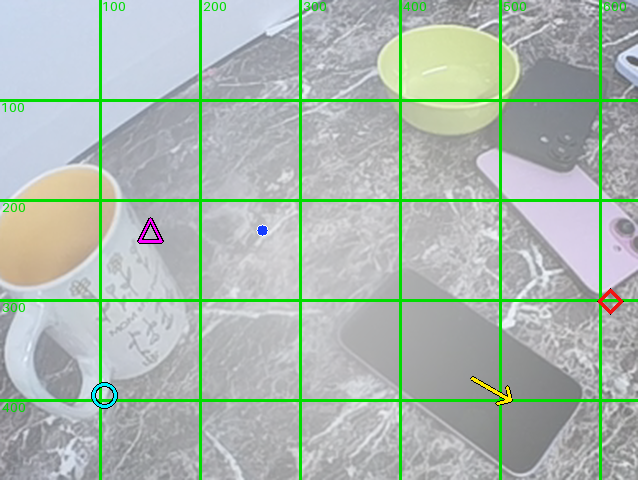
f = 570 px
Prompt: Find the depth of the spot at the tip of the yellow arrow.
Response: 30.5 cm

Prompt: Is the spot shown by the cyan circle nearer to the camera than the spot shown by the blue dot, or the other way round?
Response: the spot shown by the cyan circle

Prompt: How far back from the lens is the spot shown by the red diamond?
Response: 34.1 cm

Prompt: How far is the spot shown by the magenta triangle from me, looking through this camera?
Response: 43.0 cm

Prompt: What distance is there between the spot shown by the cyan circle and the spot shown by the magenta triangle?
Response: 15.2 cm

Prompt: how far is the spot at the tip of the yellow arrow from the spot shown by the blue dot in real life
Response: 21.2 cm

